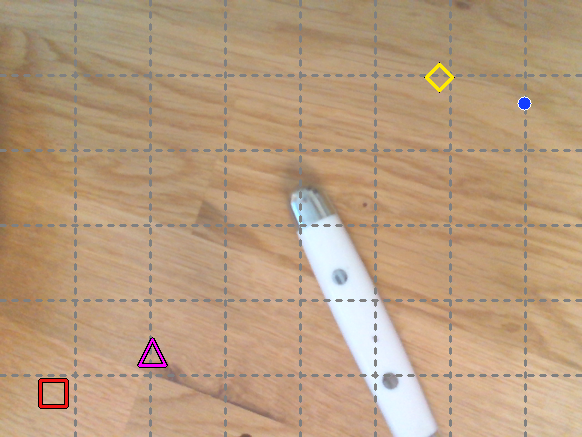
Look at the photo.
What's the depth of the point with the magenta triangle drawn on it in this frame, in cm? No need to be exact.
20 centimeters
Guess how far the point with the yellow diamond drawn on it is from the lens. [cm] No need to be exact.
20 centimeters
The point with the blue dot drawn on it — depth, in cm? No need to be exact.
19 centimeters
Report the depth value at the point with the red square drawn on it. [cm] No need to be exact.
20 centimeters
